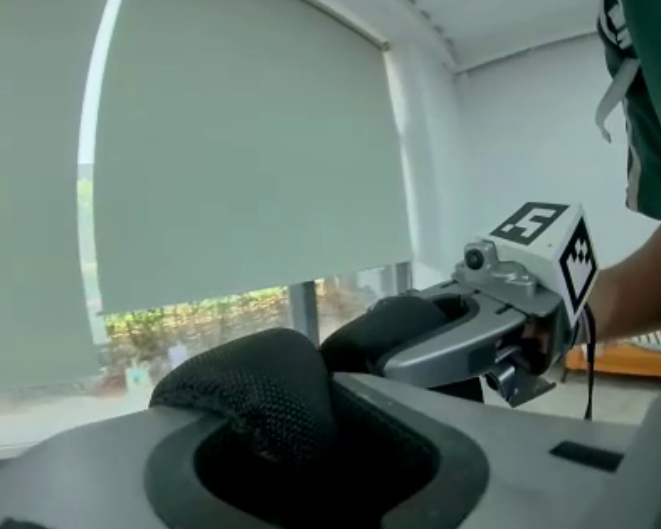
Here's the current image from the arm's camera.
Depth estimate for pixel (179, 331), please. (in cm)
Roughly 98.6 cm.
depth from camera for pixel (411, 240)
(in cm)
201.3 cm from the camera.
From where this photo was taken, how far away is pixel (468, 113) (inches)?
The depth is 99.9 in.
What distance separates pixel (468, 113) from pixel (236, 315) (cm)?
That's roughly 322.4 cm.
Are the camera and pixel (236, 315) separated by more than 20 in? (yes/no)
yes
